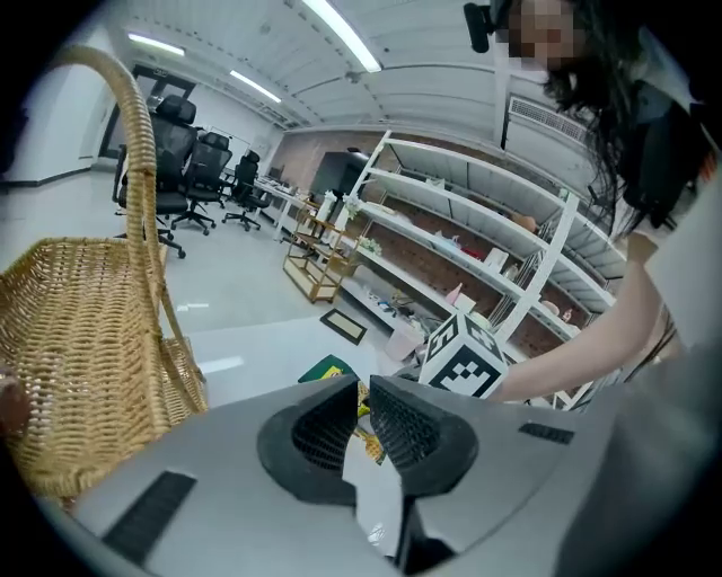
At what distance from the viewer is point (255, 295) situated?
3.812 feet

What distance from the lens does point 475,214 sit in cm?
127.7

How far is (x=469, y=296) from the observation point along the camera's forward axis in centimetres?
172.6

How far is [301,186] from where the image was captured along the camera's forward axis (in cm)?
320.2

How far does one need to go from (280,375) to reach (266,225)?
355.9cm

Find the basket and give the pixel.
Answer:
(79, 327)

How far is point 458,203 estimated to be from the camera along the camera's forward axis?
1.278 metres

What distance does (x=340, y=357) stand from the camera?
0.445 m

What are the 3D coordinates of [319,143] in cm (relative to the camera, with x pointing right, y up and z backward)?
(-94.6, 322.7, -296.8)

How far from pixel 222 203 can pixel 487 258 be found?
14.931 feet

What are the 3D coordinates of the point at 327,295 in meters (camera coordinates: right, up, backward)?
(-0.337, -0.044, -1.595)

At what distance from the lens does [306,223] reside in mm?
2870

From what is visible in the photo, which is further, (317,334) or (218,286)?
(218,286)

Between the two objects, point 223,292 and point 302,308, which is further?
point 302,308

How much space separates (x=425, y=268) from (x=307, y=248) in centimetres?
184.9

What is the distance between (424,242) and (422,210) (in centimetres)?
48.9

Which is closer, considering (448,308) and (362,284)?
(448,308)

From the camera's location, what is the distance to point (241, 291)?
1110 millimetres
